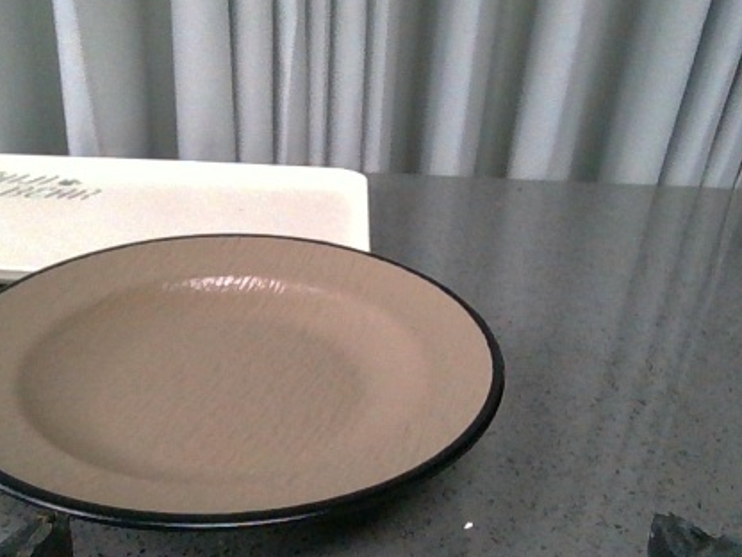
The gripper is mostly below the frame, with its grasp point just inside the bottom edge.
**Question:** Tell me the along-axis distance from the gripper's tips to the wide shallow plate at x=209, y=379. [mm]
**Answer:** 207 mm

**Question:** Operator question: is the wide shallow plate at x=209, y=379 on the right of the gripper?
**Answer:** no

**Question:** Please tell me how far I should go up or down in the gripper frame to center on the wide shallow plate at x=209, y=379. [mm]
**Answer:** 96 mm down

